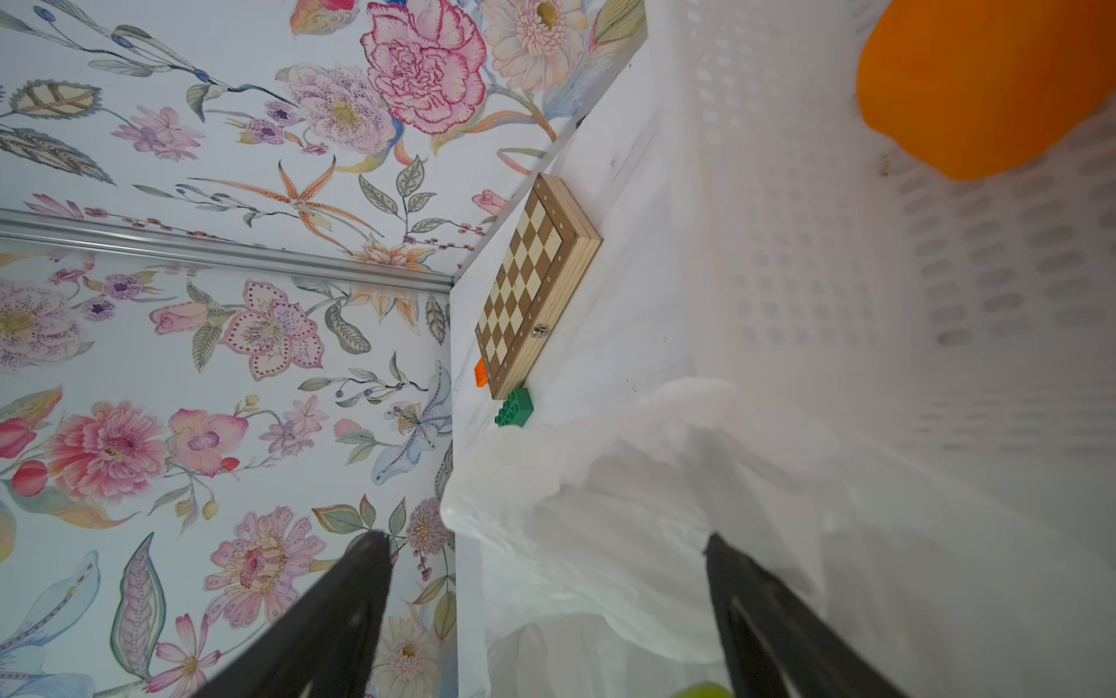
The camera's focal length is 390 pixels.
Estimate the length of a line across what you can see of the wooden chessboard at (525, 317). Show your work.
Actual span: about 24.8 cm
Opposite edges: (494, 397), (572, 197)
Span in pixels = sqrt((572 - 494)^2 + (397 - 197)^2) = 215 px
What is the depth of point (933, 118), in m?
0.128
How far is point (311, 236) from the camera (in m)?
0.674
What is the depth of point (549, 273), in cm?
40.8
